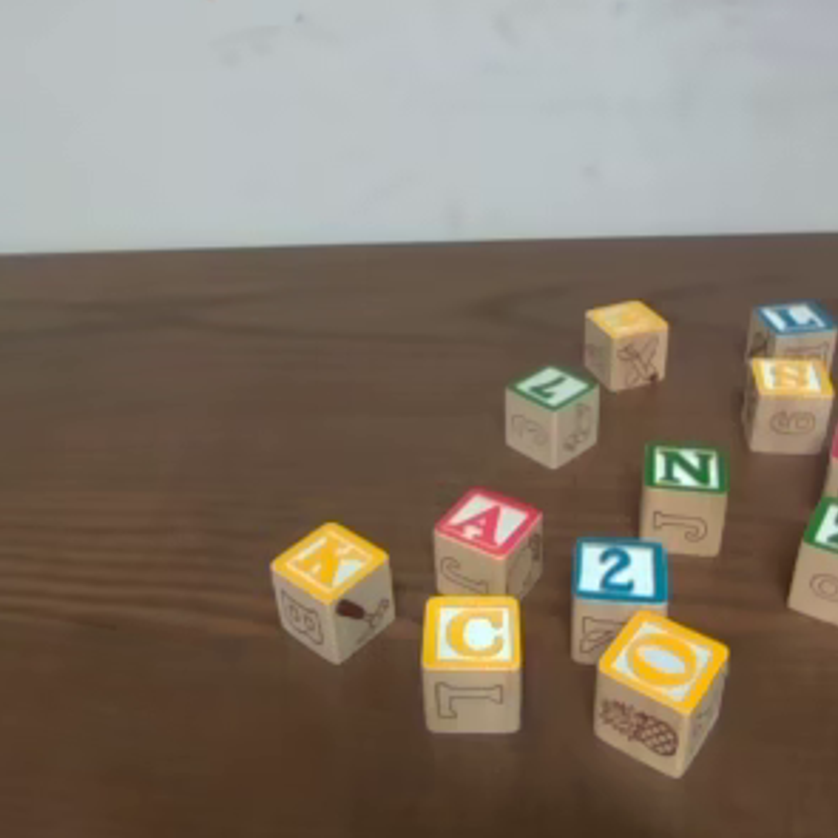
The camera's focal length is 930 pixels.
Measure the width of the yellow-faced cube at pixel [336, 595] from the image. 1.8 in
Depth of the yellow-faced cube at pixel [336, 595] from the viewer? 11.8 in
